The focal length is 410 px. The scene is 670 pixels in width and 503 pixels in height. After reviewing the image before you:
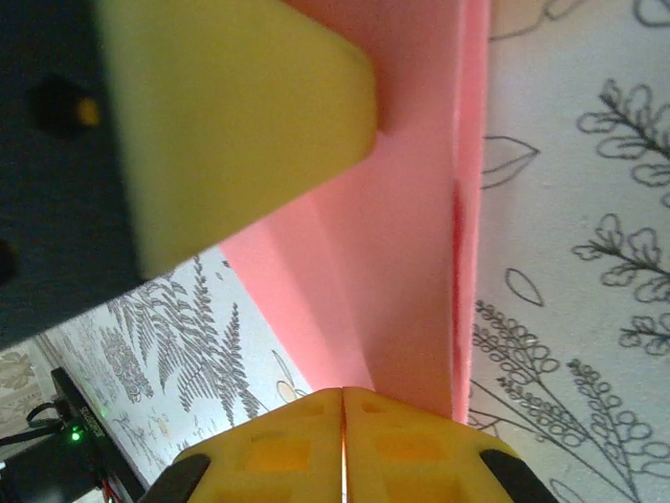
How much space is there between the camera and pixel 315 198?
0.274ft

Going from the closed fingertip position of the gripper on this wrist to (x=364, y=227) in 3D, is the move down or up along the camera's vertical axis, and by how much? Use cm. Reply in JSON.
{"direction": "up", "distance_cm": 4.0}

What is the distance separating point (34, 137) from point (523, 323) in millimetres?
67

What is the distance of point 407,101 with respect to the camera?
0.06m

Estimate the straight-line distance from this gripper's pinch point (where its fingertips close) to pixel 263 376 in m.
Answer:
0.04

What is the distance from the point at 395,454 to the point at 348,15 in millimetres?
73

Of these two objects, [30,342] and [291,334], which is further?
[30,342]

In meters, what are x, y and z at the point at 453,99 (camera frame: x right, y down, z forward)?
(0.017, -0.022, 0.059)

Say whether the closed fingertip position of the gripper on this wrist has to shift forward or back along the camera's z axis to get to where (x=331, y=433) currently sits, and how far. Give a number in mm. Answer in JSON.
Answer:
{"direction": "back", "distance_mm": 24}

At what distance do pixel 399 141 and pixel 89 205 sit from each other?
0.04 meters

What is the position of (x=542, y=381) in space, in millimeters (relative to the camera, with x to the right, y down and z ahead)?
(33, 21, 65)

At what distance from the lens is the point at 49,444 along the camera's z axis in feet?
1.16

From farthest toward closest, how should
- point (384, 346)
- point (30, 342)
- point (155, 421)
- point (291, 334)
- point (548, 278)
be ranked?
point (30, 342)
point (155, 421)
point (291, 334)
point (384, 346)
point (548, 278)

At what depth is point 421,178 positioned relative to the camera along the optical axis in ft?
0.21

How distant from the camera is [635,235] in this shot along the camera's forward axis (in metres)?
0.05

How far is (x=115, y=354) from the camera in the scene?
9.81 inches

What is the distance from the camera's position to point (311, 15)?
0.07 metres

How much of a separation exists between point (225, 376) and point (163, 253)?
116 mm

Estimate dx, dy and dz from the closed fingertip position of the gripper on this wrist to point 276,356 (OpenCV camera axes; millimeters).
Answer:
(-19, -5, 26)

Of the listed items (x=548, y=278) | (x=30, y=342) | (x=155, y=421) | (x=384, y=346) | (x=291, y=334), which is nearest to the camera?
(x=548, y=278)

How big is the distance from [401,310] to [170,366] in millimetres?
146

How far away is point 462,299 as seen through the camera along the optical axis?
0.07 meters

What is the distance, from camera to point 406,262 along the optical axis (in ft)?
0.24

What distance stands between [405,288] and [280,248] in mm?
36

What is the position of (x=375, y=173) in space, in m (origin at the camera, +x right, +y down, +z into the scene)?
(0.006, -0.013, 0.071)

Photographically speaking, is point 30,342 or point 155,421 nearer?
point 155,421
